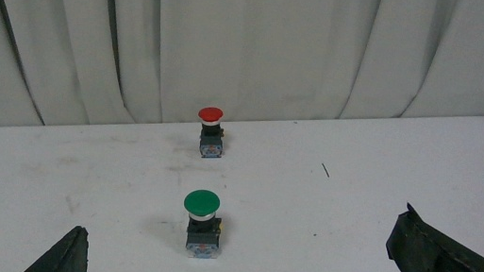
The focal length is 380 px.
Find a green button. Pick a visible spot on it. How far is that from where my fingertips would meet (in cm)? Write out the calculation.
Where the fingertips would meet: pixel (225, 227), depth ~ 10.0 cm
Green button: pixel (202, 202), depth ~ 39.7 cm
Forward = object depth - fingertip depth = 39.7 - 10.0 = 29.7 cm
Right of the fingertips ~ -0.1 cm
Down from the fingertips ~ 4.0 cm
Straight-line distance = sqrt(forward**2 + right**2 + down**2) = sqrt(29.7**2 + (-0.1)**2 + 4.0**2) = 30.0 cm
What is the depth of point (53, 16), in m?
0.584
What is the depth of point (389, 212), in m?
0.484
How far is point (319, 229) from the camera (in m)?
0.462
